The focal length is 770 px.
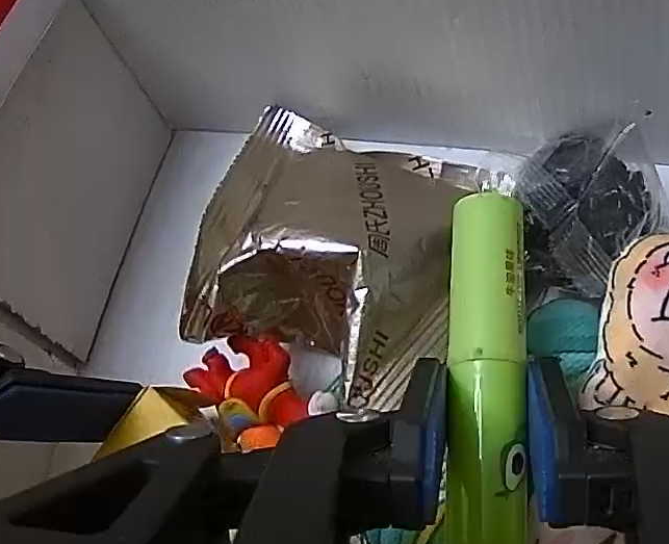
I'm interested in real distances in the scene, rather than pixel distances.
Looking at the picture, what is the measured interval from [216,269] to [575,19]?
11.6 cm

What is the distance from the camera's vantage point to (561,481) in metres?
0.093

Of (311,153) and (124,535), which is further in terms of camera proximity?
(311,153)

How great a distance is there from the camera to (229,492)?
0.297 feet

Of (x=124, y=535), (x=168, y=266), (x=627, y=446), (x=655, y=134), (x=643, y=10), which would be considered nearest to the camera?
(x=124, y=535)

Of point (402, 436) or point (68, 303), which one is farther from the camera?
point (68, 303)

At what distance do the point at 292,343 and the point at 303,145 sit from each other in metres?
0.070

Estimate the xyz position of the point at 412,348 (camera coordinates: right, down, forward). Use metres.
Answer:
(0.019, 0.019, 0.193)

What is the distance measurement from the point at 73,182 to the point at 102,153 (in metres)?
0.017

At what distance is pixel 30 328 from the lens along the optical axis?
241mm

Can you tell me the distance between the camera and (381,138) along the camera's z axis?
0.863 ft

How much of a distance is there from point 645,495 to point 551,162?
0.153m

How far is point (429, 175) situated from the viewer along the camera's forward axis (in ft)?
0.760

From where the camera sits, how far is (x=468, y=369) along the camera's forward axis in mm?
143

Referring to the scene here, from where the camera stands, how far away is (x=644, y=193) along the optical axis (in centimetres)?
20.4

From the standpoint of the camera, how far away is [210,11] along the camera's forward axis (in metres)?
0.229

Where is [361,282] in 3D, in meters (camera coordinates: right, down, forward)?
(0.007, 0.003, 0.195)

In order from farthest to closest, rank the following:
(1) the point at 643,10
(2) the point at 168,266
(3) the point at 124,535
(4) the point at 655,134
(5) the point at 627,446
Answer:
(2) the point at 168,266 > (4) the point at 655,134 > (1) the point at 643,10 > (5) the point at 627,446 > (3) the point at 124,535

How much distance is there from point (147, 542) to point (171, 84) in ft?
0.736

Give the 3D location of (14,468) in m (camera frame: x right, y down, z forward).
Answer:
(-0.106, 0.065, 0.235)

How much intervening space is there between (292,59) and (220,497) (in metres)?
0.176

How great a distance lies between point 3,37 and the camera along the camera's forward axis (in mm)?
212

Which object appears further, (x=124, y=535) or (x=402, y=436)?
(x=402, y=436)
